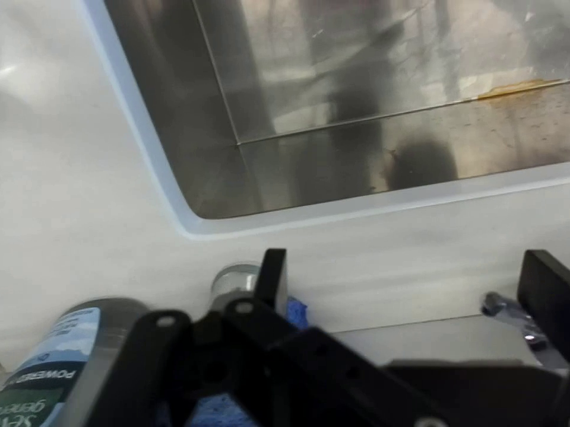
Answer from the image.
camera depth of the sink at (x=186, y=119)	0.31m
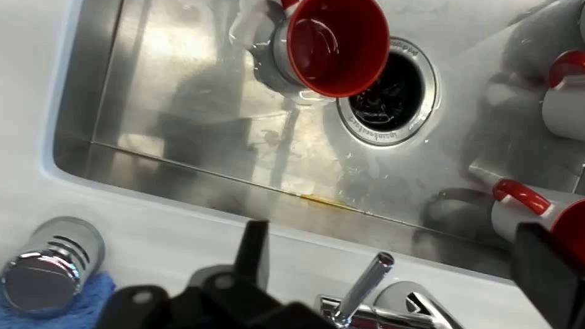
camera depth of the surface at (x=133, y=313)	0.10m
